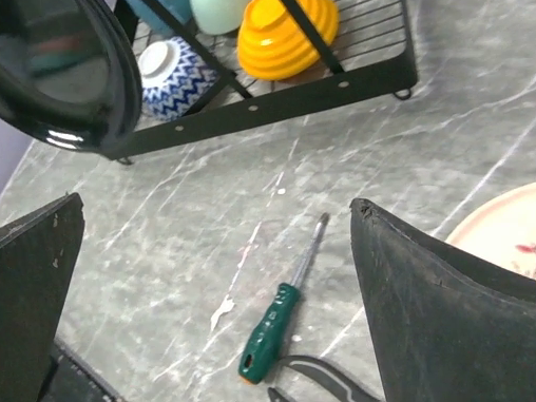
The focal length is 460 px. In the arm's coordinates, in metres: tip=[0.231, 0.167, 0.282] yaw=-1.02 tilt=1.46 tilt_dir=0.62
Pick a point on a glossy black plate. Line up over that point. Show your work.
Glossy black plate: at (40, 60)
Where the gripper would land: (420, 341)
Offset right in the image ≈ -0.126 m
Offset up in the image ≈ 0.125 m
Image right, in the arm's axes = (cos(yaw), sin(yaw)) = (cos(-1.02), sin(-1.02)) = (0.523, -0.852)
Image up, in the arm's axes = (-sin(yaw), cos(yaw)) = (0.852, 0.523)
Move = offset right × image right + offset up × image up = -0.126 × (0.523, -0.852) + 0.125 × (0.852, 0.523) = (0.041, 0.173) m
Target = tip + move = (0.231, 0.167) + (0.041, 0.173) = (0.272, 0.340) m
Distance to move = √(0.041² + 0.173²) = 0.178 m
Lined up before the move (within 0.02 m)? 0.178 ≥ 0.02, so no
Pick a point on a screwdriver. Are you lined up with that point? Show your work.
Screwdriver: at (270, 330)
Where the gripper would land: (420, 341)
Offset right in the image ≈ -0.115 m
Offset up in the image ≈ 0.015 m
Image right, in the arm's axes = (cos(yaw), sin(yaw)) = (cos(-1.02), sin(-1.02)) = (0.523, -0.852)
Image up, in the arm's axes = (-sin(yaw), cos(yaw)) = (0.852, 0.523)
Move = offset right × image right + offset up × image up = -0.115 × (0.523, -0.852) + 0.015 × (0.852, 0.523) = (-0.047, 0.106) m
Target = tip + move = (0.231, 0.167) + (-0.047, 0.106) = (0.184, 0.273) m
Distance to move = √((-0.047)² + 0.106²) = 0.116 m
Lined up (within 0.02 m)? 0.116 ≥ 0.02, so no
